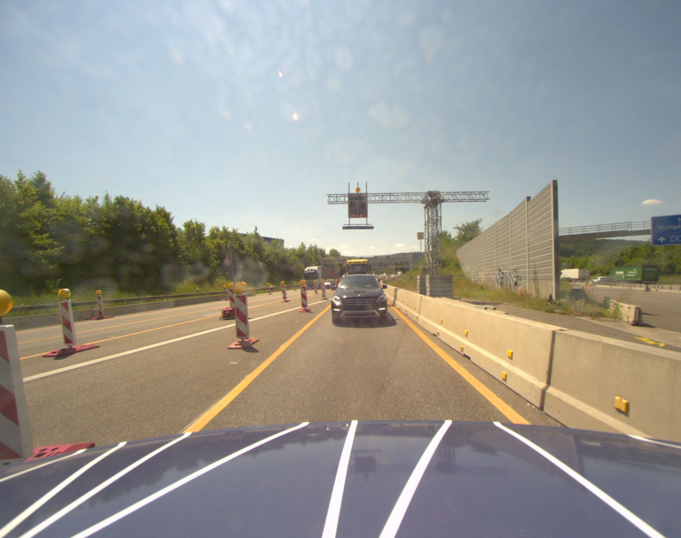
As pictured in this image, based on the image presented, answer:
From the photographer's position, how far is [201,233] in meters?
44.9

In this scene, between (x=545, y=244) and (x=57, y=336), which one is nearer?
(x=57, y=336)

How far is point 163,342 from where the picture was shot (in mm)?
8365

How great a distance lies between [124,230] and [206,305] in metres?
16.9

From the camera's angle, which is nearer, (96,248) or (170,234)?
(96,248)

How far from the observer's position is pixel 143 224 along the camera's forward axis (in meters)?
33.8

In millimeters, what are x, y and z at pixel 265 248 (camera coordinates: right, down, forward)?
(-16025, -4268, 61942)

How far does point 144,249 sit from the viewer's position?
32.8 m

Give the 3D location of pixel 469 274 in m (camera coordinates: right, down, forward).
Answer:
(17.24, 0.78, 35.95)

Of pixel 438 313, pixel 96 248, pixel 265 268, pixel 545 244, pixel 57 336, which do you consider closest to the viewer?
pixel 438 313

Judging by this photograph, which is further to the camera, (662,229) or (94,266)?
(662,229)

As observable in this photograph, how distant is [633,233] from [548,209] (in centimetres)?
3345

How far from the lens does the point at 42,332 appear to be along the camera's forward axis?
40.0 ft

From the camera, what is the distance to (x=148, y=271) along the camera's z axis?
112 feet

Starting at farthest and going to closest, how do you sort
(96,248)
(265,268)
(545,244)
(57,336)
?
1. (265,268)
2. (96,248)
3. (545,244)
4. (57,336)

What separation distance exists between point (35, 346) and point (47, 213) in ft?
87.9

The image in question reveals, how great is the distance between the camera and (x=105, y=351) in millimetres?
7527

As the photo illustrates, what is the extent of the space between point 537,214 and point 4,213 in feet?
118

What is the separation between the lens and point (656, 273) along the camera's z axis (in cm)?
5175

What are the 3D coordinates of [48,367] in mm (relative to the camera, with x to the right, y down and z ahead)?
(-6291, 2142, 6269)

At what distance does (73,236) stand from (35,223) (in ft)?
13.2

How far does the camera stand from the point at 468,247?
36636 mm

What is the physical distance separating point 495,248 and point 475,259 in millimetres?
8887
